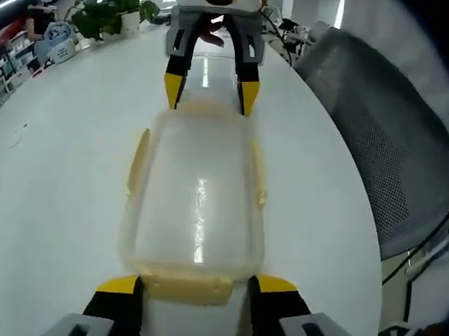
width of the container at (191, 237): 5 in
